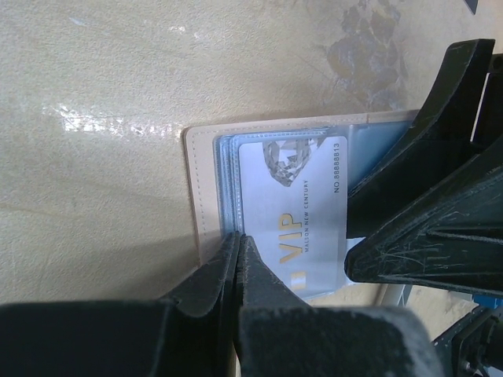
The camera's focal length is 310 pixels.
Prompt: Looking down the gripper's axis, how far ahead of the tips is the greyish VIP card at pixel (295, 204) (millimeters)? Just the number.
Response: 15

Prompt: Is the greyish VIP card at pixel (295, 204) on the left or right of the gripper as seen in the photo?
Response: right

